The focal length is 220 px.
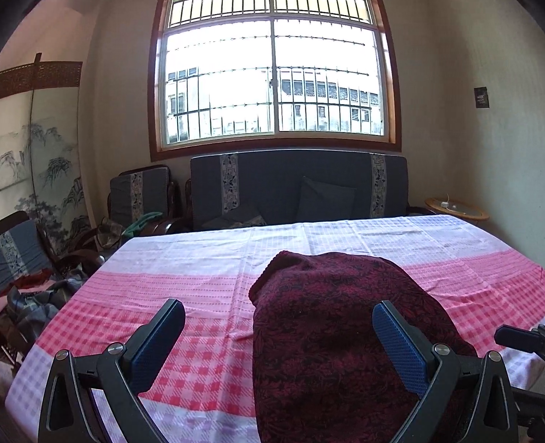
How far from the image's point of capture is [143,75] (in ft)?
4.23

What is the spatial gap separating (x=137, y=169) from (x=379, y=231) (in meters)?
1.71

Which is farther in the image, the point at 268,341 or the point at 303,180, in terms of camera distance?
the point at 303,180

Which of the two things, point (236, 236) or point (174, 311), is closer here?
point (174, 311)

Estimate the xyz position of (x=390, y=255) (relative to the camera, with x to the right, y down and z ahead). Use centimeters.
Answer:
(28.8, 8.0, 49.0)

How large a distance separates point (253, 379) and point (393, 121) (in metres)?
1.91

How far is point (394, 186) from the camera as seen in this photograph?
4.620 ft

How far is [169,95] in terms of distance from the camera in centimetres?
156.8

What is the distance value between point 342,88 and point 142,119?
1659mm

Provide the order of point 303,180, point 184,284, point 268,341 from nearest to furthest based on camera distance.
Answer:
point 268,341 < point 184,284 < point 303,180

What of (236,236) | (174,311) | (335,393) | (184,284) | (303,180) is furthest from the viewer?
(303,180)

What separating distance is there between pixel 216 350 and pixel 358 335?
190 mm

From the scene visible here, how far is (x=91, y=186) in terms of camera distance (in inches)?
57.21

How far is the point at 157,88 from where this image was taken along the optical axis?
1.41m

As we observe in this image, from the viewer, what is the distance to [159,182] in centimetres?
144.4

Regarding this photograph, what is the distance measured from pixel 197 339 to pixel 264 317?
13.6 centimetres

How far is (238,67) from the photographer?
1.51 metres

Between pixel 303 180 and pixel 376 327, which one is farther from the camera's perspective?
pixel 303 180

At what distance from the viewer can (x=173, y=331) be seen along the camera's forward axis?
0.288 ft

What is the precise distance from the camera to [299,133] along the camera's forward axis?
1.63 metres

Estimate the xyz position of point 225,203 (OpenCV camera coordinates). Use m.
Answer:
(-0.312, -0.121, 1.469)

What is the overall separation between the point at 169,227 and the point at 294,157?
34.42 inches

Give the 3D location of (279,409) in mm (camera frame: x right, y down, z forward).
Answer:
(4, 143, 126)
